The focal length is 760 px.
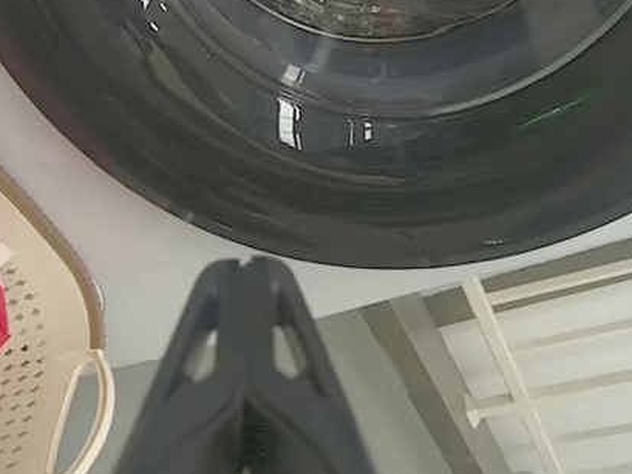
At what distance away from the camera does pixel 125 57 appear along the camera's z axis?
43.3cm

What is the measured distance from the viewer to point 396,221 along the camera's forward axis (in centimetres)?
48.7

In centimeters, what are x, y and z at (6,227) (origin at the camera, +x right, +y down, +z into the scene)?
(-21.6, -0.6, 50.8)

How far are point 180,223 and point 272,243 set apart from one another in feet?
0.281

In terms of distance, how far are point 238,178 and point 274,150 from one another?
3.0 cm

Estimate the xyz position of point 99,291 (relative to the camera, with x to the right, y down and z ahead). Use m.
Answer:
(-0.168, 0.042, 0.572)

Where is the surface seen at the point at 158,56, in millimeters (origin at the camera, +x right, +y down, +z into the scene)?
(-94, -109, 439)

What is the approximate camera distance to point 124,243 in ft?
1.803

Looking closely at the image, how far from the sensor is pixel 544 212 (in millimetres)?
466

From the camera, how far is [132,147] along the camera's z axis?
452 millimetres

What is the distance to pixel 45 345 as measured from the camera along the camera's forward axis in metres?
0.564

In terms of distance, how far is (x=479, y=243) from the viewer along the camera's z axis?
47.7 centimetres

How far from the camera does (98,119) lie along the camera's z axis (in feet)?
1.448

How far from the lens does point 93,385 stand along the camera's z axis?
1.990 feet
